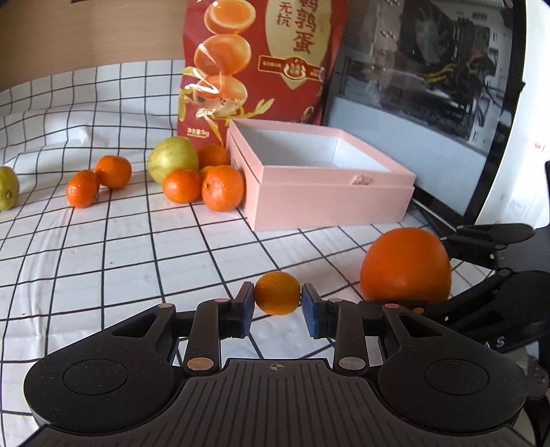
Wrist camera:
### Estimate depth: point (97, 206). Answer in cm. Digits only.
24.2

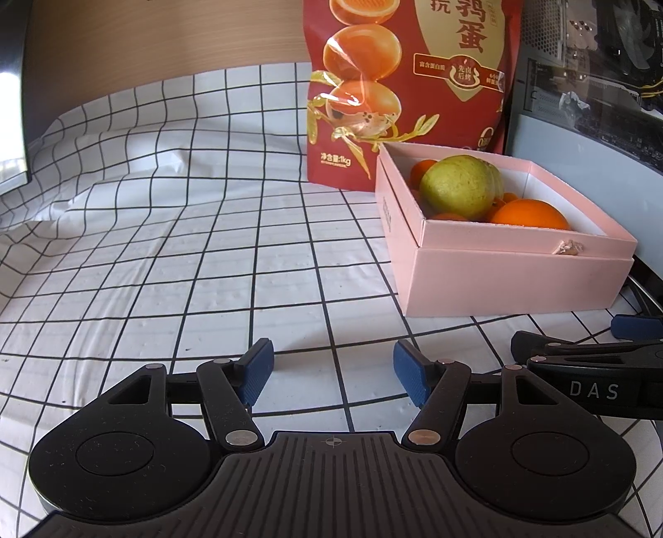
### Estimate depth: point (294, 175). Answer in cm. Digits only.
38.5

